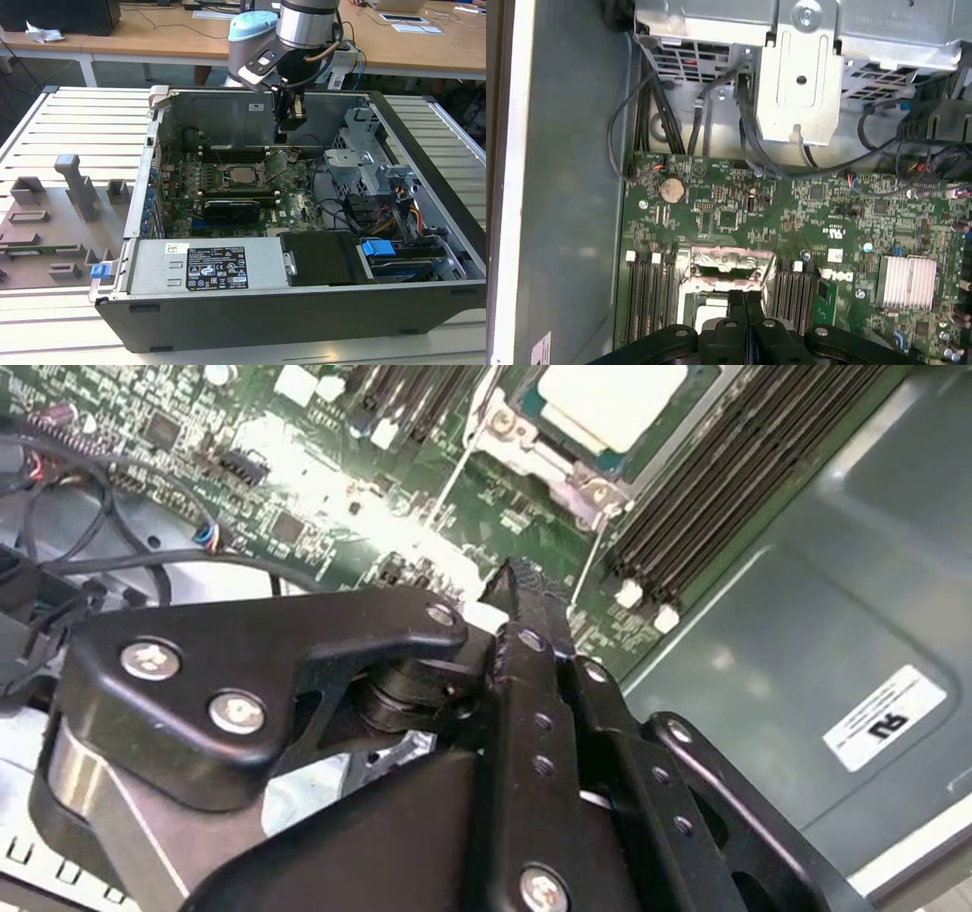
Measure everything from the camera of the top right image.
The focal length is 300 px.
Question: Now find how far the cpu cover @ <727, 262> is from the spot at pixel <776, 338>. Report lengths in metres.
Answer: Somewhere around 0.156 m.

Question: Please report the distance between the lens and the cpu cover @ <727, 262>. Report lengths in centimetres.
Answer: Around 25.4 cm.

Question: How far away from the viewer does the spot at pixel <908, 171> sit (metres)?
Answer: The spot at pixel <908, 171> sits about 0.257 m away.

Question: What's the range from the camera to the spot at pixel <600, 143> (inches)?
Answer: I'd say 7.8 in.

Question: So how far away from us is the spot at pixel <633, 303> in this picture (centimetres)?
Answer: The spot at pixel <633, 303> sits about 25.3 cm away.

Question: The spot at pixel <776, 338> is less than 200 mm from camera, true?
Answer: yes

